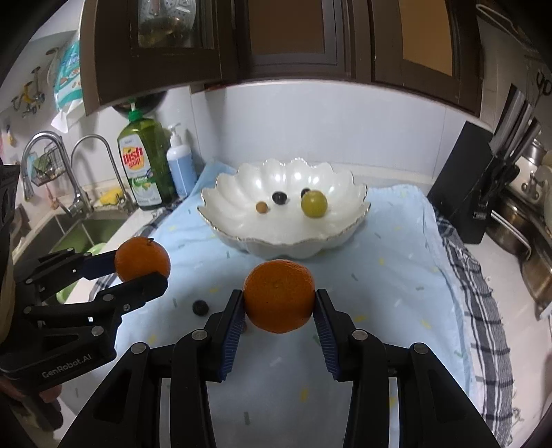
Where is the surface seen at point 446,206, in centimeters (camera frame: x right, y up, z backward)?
(36.4, 6.7, -35.2)

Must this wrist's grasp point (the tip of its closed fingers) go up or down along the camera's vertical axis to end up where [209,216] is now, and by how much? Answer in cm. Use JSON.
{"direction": "up", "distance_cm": 7.0}

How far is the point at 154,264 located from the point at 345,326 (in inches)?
5.07

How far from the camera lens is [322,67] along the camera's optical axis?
422 millimetres

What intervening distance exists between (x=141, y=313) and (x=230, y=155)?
1.295 ft

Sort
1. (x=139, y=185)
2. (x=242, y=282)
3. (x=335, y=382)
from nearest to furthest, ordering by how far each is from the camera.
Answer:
(x=335, y=382) → (x=242, y=282) → (x=139, y=185)

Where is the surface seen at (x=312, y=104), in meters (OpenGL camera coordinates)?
(0.071, 0.278, -0.379)

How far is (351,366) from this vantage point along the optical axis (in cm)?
6.4

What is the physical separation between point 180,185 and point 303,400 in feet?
1.603

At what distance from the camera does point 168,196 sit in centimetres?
46.8

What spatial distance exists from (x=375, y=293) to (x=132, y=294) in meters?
0.269

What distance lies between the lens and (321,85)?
1.142 ft

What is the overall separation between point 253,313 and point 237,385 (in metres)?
0.132

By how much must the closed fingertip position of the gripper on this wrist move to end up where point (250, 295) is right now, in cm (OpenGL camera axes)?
(-1.7, 0.4, 1.5)

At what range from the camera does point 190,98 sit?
386 millimetres

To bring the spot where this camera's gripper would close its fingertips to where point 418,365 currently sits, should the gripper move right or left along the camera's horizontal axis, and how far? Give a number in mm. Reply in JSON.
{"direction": "right", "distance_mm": 49}

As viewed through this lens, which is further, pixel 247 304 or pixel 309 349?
pixel 309 349

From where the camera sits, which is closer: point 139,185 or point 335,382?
point 335,382

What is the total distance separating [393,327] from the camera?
21.4 centimetres

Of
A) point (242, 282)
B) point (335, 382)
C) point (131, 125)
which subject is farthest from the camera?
point (131, 125)

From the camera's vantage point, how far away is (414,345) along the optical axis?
0.065m

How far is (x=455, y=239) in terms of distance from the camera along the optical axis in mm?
312

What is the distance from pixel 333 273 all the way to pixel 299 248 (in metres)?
0.074

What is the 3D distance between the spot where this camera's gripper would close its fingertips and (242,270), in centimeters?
18.4

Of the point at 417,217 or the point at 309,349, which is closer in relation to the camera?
the point at 309,349

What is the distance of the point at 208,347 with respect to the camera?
0.073 metres

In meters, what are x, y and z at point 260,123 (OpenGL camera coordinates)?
(-0.041, 0.252, -0.421)
